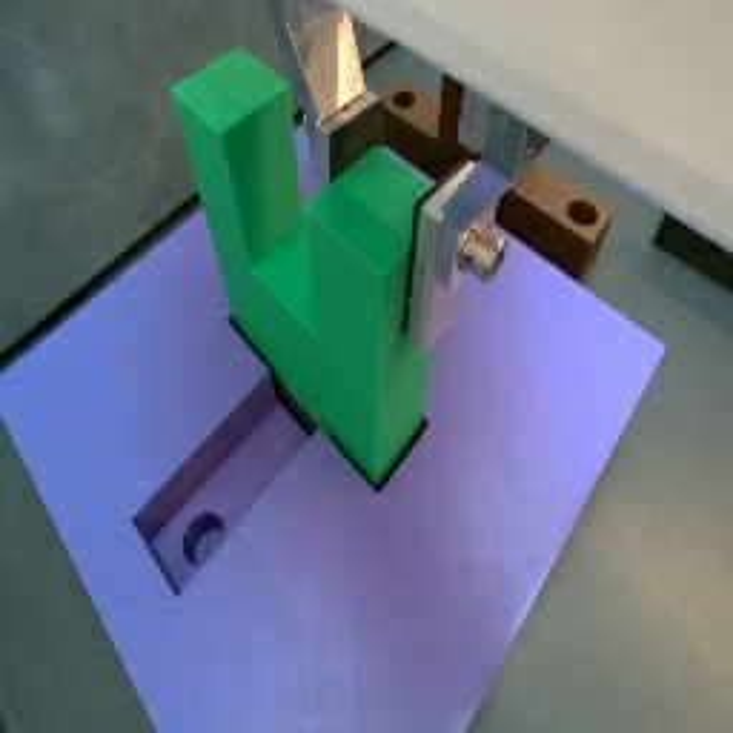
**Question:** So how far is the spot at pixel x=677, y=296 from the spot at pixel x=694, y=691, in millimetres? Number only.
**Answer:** 181

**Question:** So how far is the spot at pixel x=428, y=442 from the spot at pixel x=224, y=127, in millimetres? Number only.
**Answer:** 120

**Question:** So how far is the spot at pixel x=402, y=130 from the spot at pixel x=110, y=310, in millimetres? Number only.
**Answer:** 229

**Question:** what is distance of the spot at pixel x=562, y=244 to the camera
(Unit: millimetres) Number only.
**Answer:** 288

